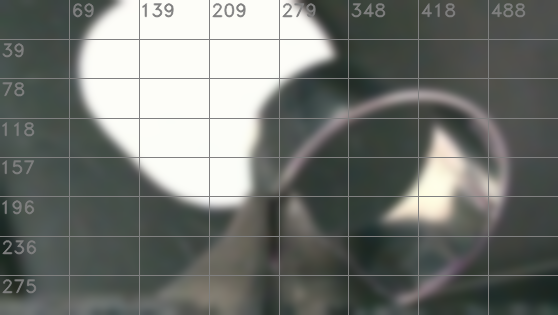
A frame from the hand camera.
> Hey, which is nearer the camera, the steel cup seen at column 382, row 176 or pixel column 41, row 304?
Pixel column 41, row 304
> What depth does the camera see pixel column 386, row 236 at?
176 millimeters
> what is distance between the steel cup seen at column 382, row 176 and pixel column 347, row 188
18 millimeters
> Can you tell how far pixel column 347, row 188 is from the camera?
266 millimeters
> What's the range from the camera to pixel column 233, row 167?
250 millimeters
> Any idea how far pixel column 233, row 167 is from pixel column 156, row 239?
50 millimeters
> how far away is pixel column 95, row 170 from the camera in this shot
245 millimeters
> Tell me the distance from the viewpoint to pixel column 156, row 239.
259 millimeters
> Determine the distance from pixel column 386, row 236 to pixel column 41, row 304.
150 millimeters
